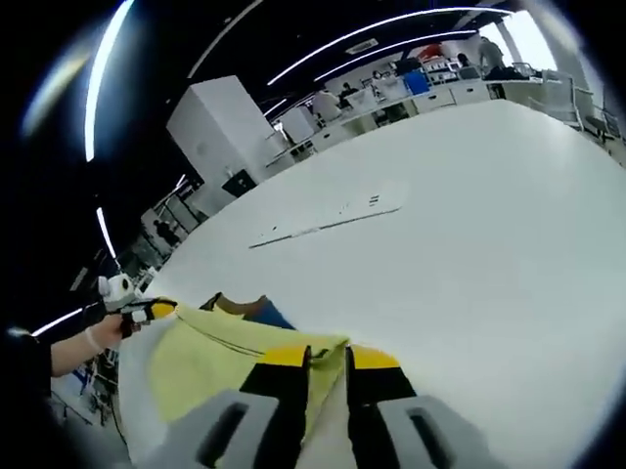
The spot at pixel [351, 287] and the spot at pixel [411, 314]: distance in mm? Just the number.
64
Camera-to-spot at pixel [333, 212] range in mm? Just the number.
322
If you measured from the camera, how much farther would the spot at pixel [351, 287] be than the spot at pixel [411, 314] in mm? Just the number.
51
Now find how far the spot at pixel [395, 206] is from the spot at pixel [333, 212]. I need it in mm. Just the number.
108
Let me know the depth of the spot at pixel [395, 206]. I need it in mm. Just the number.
245
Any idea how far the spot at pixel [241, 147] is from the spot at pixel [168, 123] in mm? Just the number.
1602
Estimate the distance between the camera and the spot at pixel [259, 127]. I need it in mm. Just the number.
2579
